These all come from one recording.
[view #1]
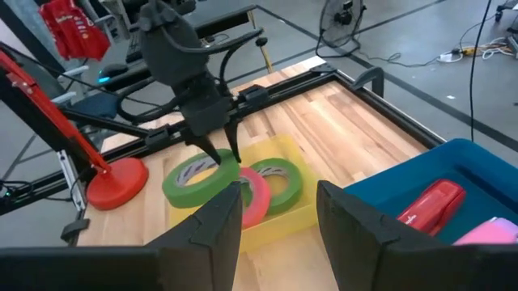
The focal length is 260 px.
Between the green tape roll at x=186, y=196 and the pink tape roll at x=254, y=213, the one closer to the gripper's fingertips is the green tape roll.
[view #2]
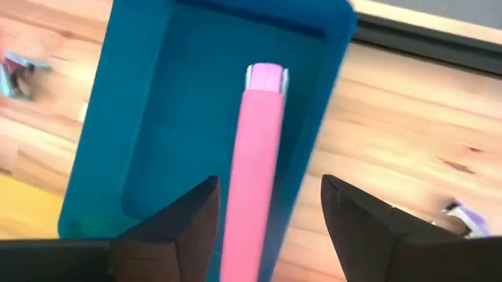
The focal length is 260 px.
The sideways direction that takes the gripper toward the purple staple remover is right.
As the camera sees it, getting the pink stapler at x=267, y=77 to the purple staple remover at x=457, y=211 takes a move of 16 cm right, 11 cm down and 1 cm forward.
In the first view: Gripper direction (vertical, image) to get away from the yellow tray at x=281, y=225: up.
